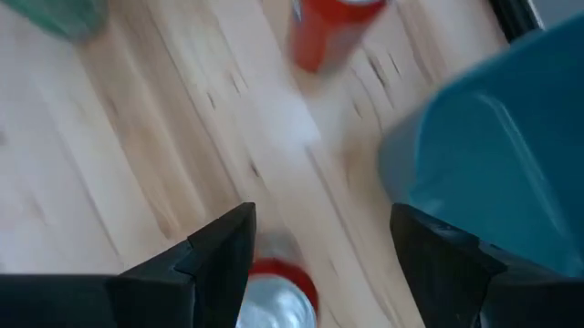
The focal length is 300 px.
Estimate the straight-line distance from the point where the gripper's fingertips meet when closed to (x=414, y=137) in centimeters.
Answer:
9.8

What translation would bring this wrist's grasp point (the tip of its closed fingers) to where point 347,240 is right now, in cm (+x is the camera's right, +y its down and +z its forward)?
(3.9, 5.6, 18.6)

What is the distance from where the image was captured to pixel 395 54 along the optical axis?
305 millimetres

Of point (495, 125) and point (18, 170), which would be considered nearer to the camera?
point (18, 170)

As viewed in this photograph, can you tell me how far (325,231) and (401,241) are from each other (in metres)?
0.199

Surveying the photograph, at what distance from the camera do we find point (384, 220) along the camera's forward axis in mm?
300

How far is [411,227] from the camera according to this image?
90 millimetres

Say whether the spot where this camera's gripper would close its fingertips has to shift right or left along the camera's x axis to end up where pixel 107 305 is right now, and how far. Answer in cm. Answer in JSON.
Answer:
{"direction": "left", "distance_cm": 3.4}

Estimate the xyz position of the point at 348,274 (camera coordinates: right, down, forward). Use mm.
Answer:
(50, 108, 295)

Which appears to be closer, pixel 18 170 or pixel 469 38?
pixel 18 170

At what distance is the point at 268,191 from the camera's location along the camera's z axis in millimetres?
288

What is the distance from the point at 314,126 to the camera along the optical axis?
0.966 ft

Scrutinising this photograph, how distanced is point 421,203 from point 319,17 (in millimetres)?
205

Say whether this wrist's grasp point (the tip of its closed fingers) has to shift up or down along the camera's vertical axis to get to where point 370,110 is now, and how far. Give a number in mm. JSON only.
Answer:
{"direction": "up", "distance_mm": 75}

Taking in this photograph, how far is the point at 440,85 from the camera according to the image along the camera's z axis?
0.309 m

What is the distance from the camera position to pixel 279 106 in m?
0.292

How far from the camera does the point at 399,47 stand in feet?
1.002

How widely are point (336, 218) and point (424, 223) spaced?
0.695 ft

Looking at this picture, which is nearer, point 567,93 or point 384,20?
point 567,93

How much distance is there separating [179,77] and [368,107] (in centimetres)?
18.7

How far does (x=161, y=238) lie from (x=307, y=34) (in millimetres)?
222

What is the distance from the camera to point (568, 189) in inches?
11.68

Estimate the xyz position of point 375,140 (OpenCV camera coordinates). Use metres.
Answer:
(0.079, -0.026, 0.301)

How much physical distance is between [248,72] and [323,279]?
216 mm

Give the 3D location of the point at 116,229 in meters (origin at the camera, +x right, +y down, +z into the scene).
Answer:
(-0.168, 0.058, 0.274)
